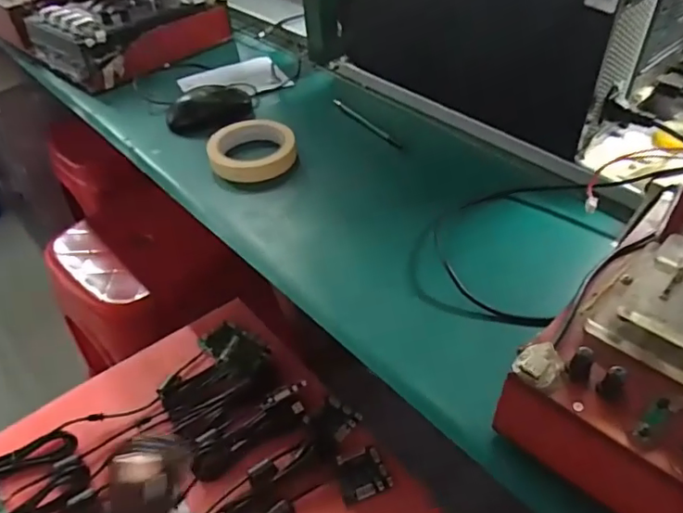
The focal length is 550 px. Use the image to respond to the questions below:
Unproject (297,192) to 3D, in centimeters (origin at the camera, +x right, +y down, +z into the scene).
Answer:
(-5.0, -7.2, 63.9)

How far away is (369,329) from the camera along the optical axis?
1.570 ft

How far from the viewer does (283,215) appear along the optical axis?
614 mm

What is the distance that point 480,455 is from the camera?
0.383 meters

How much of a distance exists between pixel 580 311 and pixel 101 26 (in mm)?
742

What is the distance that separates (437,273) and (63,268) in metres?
0.658

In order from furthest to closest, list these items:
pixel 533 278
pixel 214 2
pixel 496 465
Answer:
pixel 214 2 → pixel 533 278 → pixel 496 465

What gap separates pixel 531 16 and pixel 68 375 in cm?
159.4

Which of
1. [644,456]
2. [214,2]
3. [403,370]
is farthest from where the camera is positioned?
[214,2]

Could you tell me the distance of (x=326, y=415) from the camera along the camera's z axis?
671 mm

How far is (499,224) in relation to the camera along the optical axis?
551 millimetres

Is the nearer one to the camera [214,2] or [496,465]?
[496,465]

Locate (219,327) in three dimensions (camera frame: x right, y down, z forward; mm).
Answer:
(-173, 102, 780)

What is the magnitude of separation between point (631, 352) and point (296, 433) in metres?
0.425

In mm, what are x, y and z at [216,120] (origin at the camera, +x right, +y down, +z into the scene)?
(-159, -173, 724)

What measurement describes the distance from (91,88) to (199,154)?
0.785 ft

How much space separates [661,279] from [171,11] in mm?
766

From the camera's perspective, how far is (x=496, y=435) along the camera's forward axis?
38.5cm

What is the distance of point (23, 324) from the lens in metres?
1.626

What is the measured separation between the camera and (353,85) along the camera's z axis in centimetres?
77.2

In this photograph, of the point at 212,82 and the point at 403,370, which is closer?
the point at 403,370

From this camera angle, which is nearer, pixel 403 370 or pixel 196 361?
pixel 403 370

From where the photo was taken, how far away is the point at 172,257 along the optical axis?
0.934 metres
